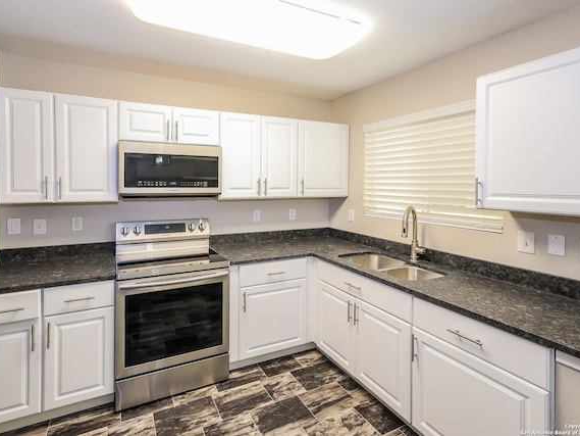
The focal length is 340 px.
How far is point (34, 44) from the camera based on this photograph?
2.12 meters

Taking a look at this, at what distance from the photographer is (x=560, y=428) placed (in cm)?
132

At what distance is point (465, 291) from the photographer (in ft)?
6.09

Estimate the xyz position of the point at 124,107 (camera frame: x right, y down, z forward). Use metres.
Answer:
(-1.14, -0.76, 2.34)

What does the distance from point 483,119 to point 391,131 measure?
1.10 m

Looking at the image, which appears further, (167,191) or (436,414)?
(167,191)

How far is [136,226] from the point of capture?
258cm

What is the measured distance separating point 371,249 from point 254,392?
1475mm

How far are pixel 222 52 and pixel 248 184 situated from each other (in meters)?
1.01

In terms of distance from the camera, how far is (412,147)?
2.68m

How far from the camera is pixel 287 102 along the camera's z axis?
3.36m

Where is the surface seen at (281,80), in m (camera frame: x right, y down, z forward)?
(-0.07, -1.15, 2.85)

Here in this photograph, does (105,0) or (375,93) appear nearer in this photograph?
(105,0)

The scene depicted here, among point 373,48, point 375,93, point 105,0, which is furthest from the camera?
point 375,93

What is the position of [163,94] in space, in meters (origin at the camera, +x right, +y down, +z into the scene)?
(-1.03, -1.01, 2.77)

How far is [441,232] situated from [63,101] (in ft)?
8.86

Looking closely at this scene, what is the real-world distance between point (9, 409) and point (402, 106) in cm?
326

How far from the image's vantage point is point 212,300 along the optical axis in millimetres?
2414

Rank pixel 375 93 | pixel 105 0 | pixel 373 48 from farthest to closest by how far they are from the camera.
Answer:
pixel 375 93
pixel 373 48
pixel 105 0

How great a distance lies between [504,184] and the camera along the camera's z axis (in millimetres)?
1725

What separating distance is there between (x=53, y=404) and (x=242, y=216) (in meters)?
1.89

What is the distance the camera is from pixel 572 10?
5.69 ft

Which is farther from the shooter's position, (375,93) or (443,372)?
(375,93)
